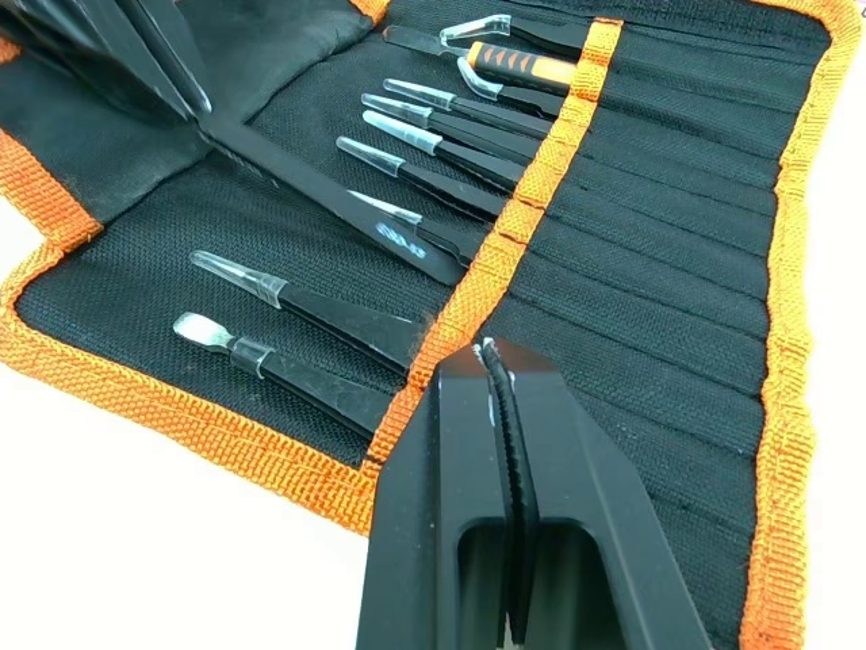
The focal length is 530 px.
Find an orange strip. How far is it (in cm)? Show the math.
Pixel: (485, 283)
Endpoints: (483, 243), (519, 262)
Apparent span = √((519 − 483)² + (262 − 243)²) = 41 px
Actual span ≈ 1.0 cm
Depth = focal length × actual span ÷ apparent span = 530 × 1.0 ÷ 41 = 12.9 cm
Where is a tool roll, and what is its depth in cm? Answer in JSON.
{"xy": [639, 260], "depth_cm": 12.7}
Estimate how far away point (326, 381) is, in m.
0.108
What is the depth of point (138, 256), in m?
0.123
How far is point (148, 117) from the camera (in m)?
0.139
